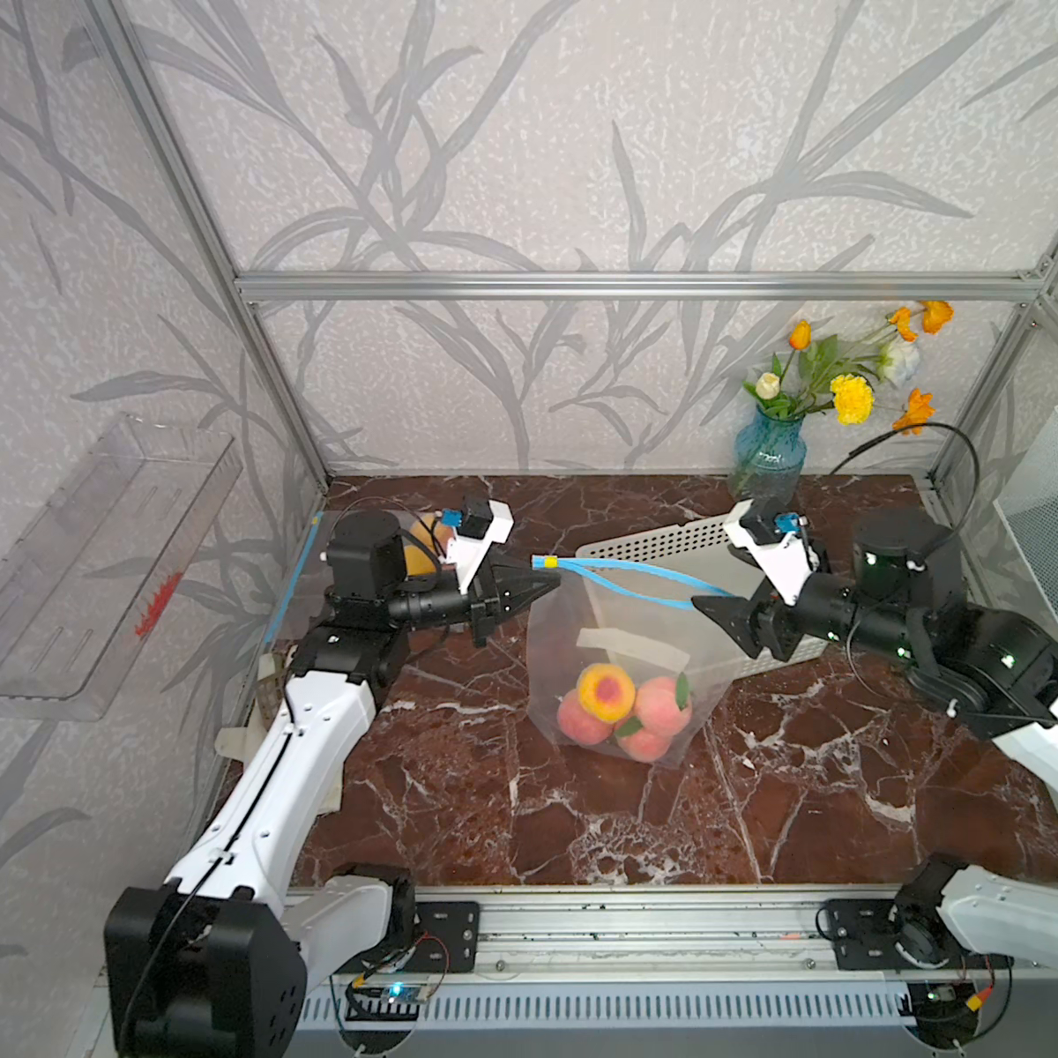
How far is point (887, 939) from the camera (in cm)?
74.7
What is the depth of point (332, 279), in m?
0.96
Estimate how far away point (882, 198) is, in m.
0.89
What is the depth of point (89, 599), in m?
0.73
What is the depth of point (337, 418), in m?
1.17
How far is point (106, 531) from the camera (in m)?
0.74
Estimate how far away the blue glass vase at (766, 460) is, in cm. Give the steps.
True size ≈ 12.0 cm
Endpoints: (732, 452), (800, 469)
Apparent size = √((800 - 732)² + (469 - 452)²) = 70 px
Focal length ≈ 650 px
Distance from the camera = focal length × true size / apparent size = 650 × 12.0 / 70 = 111.4 cm
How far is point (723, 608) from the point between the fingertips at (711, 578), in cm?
7.3
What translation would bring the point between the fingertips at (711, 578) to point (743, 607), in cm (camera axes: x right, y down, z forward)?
1.4, 1.8, -8.7
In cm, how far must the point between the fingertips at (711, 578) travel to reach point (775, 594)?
10.1
